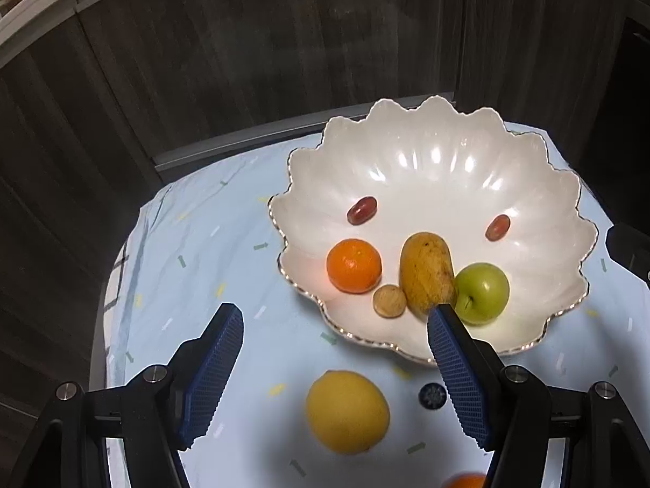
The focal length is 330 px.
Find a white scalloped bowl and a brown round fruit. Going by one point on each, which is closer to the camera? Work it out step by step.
White scalloped bowl: at (439, 169), depth ≈ 35.0 cm
Brown round fruit: at (388, 300), depth ≈ 24.9 cm
Comparison: 24.9 < 35.0
Answer: brown round fruit
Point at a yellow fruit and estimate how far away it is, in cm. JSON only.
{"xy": [346, 410], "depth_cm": 18.5}
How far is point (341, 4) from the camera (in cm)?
40.5
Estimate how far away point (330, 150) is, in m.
0.331
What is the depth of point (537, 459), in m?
0.045
